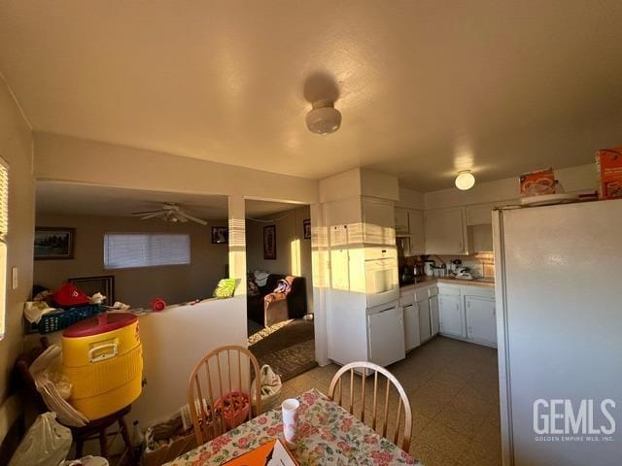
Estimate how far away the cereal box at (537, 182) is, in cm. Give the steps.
Edges: (519, 184), (556, 180)
True span ≈ 22.2 cm
Span in the image = √((556 - 519)² + (184 - 180)²) = 37 px
Focal length ≈ 250 px
Depth = focal length · true span / span in the image = 250 · 22.2 / 37 = 150.0 cm
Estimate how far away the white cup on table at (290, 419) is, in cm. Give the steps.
Edges: (293, 397), (288, 445)
True span ≈ 20.0 cm
Span in the image = √((293 - 288)² + (445 - 397)²) = 48 px
Depth = focal length · true span / span in the image = 250 · 20.0 / 48 = 104.2 cm
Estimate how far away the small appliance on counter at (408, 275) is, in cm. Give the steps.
Edges: (406, 264), (406, 285)
True span ≈ 34.0 cm
Span in the image = 285 - 264 = 21 px
Depth = focal length · true span / span in the image = 250 · 34.0 / 21 = 404.8 cm
